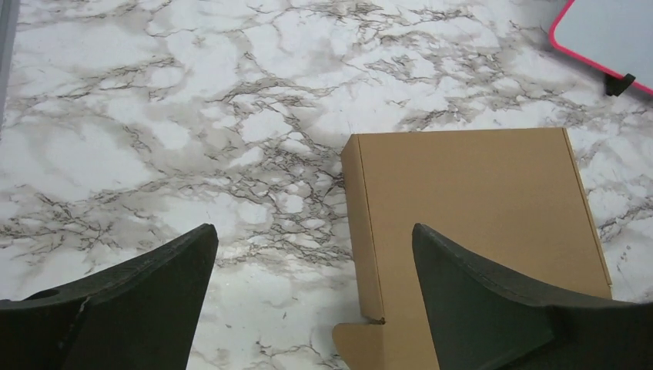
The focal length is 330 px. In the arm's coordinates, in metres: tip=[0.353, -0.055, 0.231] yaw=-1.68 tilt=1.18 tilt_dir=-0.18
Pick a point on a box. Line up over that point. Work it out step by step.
Box: pixel (486, 184)
Spot straight below the gripper: (284, 267)
Error right in the picture ≈ 0.202 m
Error up in the picture ≈ 0.082 m
Picture right, in the arm's axes = (cos(yaw), sin(yaw)) = (cos(-1.68), sin(-1.68)) = (-0.109, -0.994)
Picture up, in the arm's axes = (-sin(yaw), cos(yaw)) = (0.994, -0.109)
Move = error right × picture right + error up × picture up = 0.202 × (-0.109, -0.994) + 0.082 × (0.994, -0.109) = (0.059, -0.210) m
Goal = tip + move = (0.353, -0.055) + (0.059, -0.210) = (0.412, -0.265) m
Distance to move = √(0.059² + (-0.210)²) = 0.218 m
Lined up before the move (within 0.02 m)? 0.218 ≥ 0.02, so no
